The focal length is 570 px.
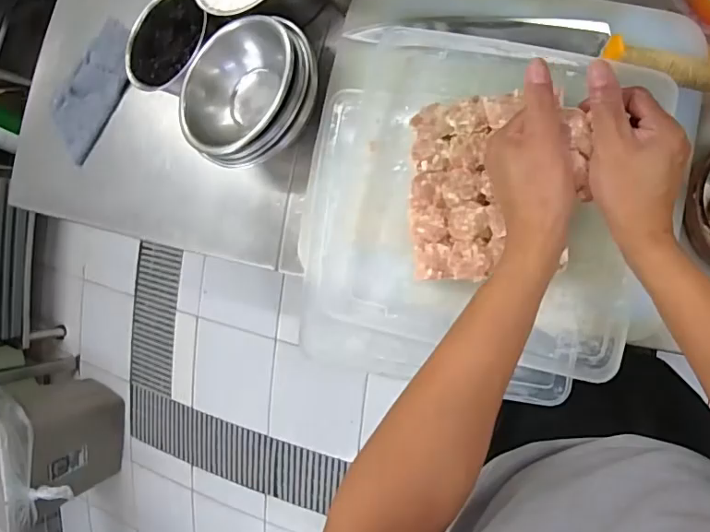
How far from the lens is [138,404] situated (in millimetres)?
1813

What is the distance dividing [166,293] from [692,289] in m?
1.668

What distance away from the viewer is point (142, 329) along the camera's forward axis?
1.809 metres

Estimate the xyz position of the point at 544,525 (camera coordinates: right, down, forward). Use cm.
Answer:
(11.1, 16.6, 31.9)

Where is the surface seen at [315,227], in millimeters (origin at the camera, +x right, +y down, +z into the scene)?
(-44, -41, 615)

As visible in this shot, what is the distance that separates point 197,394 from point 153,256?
45.2 cm

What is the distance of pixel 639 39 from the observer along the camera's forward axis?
1.563ft

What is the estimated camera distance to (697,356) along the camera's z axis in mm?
331

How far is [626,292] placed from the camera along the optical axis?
19.38 inches

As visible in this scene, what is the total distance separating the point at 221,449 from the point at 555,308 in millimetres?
1451

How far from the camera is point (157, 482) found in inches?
68.80

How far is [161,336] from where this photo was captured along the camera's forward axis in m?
1.770

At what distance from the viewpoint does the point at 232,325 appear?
1646 mm

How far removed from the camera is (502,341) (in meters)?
0.370

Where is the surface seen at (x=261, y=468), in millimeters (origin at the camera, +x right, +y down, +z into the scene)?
(-314, 600, 1652)
